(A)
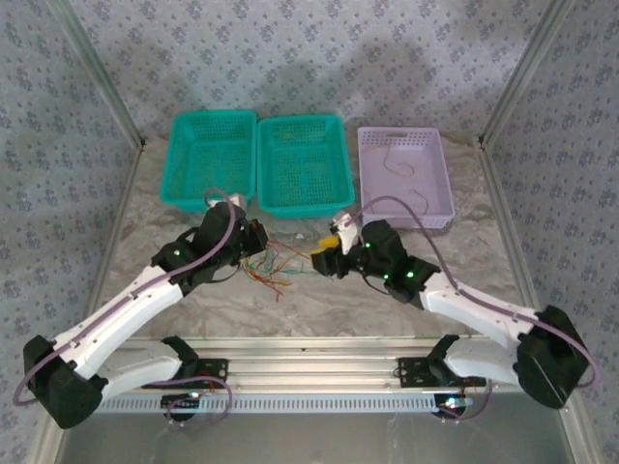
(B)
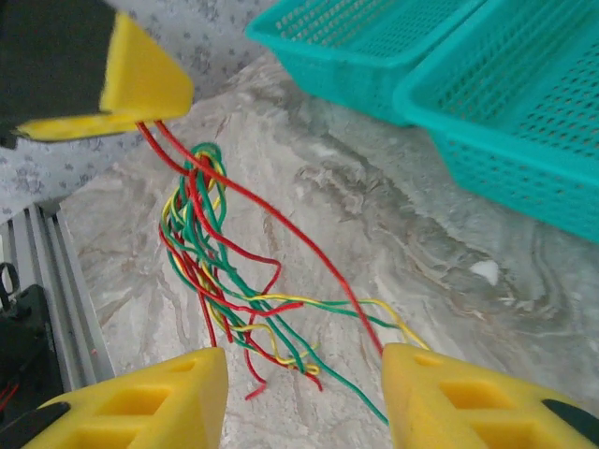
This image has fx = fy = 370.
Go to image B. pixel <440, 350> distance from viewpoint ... 10.0 inches
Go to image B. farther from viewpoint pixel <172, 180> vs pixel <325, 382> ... Pixel <172, 180>
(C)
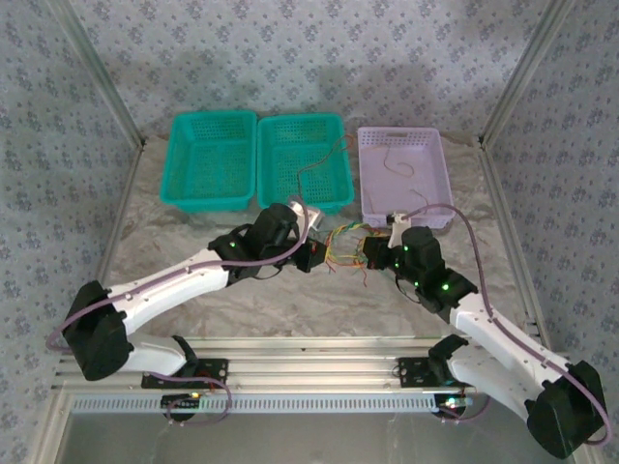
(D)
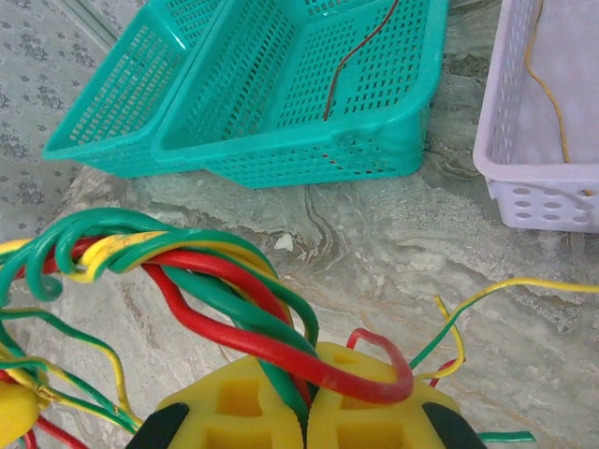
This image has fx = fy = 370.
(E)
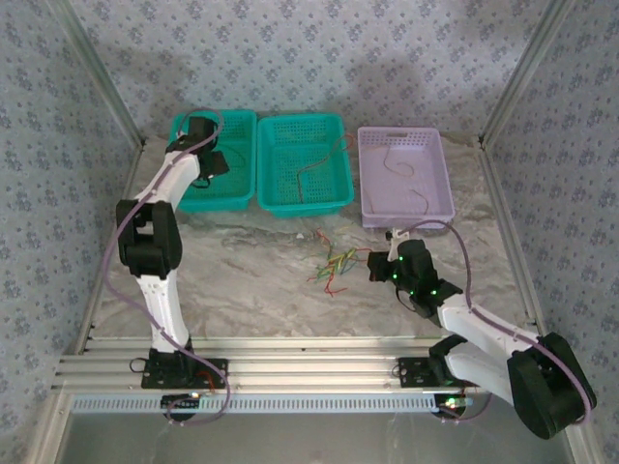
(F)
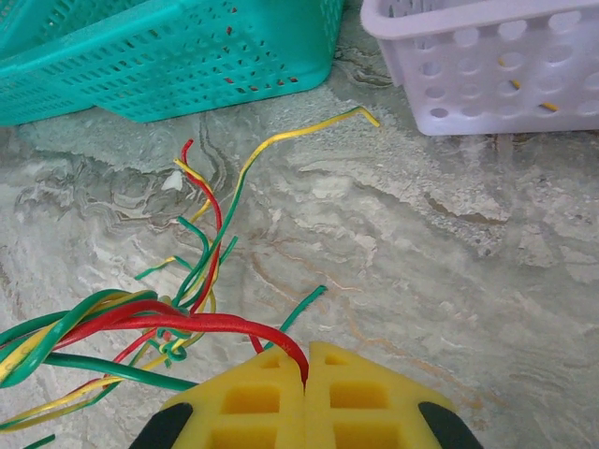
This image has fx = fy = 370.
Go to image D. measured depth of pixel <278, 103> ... 18.0 inches
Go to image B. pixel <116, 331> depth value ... 14.4 inches
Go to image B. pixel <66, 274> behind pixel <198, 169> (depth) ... 10.9 inches
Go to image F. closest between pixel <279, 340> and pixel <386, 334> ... Pixel <279, 340>
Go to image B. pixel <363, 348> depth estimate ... 10.8 inches
